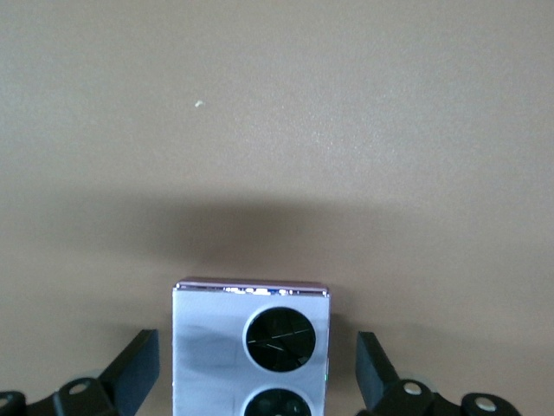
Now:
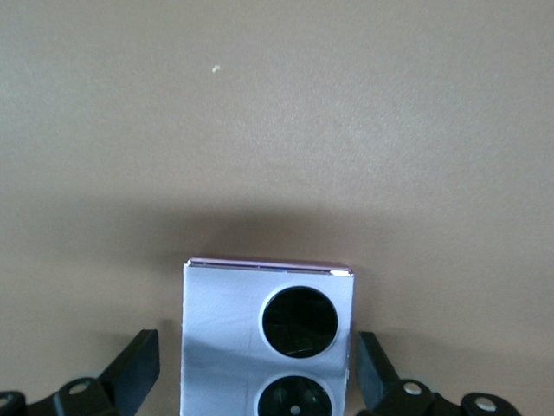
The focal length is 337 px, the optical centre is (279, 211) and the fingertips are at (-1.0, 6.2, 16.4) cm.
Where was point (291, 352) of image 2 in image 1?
[273, 366]
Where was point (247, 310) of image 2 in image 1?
[231, 330]
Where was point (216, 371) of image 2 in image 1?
[205, 385]
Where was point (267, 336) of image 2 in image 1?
[250, 353]
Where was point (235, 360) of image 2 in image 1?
[222, 375]
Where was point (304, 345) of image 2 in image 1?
[285, 360]
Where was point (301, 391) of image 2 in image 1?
[283, 402]
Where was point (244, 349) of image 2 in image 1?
[230, 365]
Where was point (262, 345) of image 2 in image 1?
[247, 361]
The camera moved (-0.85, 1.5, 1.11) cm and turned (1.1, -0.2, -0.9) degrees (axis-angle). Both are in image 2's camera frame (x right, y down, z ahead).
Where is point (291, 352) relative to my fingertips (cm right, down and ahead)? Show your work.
Match in image 1: (273, 366)
Lens distortion: small
Corrected for the turn = (273, 366) rotated by (-1.1, 0.2, 0.9) degrees = (272, 374)
Disparity in y = 374 - 352 = 22 px
Pixels from centre = 374 - 211 = 163 px
Depth = (focal length * move down - pixels from centre * move ahead) / disparity = (337 * 1.5 - 163 * 1.11) / 22 = (505.5 - 180.93) / 22 = 324.57 / 22 = 14.8 cm
Right of the camera = (x - centre x) * depth / focal length = (291 - 279) * 14.8 / 337 = 0.5 cm
Down from the camera = (y - centre y) * depth / focal length = (352 - 211) * 14.8 / 337 = 6.2 cm
From the fingertips = (right, down, depth) - fingertips = (0.5, 6.2, 14.8) - (-1.0, 6.2, 16.4) = (1.5, 0.0, -1.6) cm
If I closed now, would that point be between the fingertips? yes
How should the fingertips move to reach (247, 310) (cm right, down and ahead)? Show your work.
Match in image 1: (231, 330)
Lens distortion: small
Corrected for the turn = (231, 330) rotated by (-1.1, 0.2, 0.9) degrees = (230, 336)
Disparity in y = 336 - 310 = 26 px
Pixels from centre = 336 - 211 = 125 px
Depth = (focal length * move down - pixels from centre * move ahead) / disparity = (337 * 1.5 - 125 * 1.11) / 26 = (505.5 - 138.75) / 26 = 366.75 / 26 = 14.1 cm
Right of the camera = (x - centre x) * depth / focal length = (247 - 279) * 14.1 / 337 = -1.3 cm
Down from the camera = (y - centre y) * depth / focal length = (310 - 211) * 14.1 / 337 = 4.1 cm
From the fingertips = (right, down, depth) - fingertips = (-1.3, 4.1, 14.1) - (-1.0, 6.2, 16.4) = (-0.3, -2.1, -2.3) cm
If I closed now, would that point be between the fingertips? no
